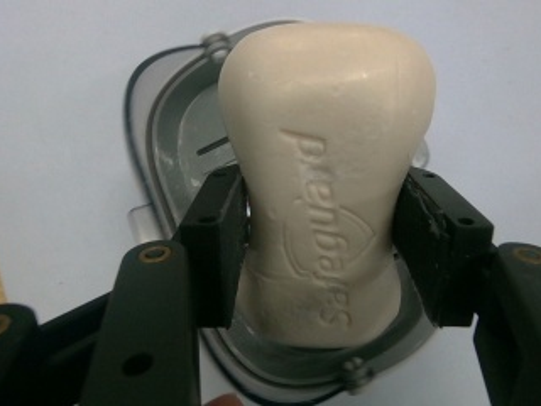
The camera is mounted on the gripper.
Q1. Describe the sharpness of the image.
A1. Slightly soft and grainy

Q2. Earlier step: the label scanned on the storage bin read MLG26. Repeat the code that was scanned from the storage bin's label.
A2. MLG26

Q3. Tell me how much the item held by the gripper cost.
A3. Can't tell from the photo.

Q4. The cream soap bar at (328, 170) — depth?
A4. Around 8.8 cm

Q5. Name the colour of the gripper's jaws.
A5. Black

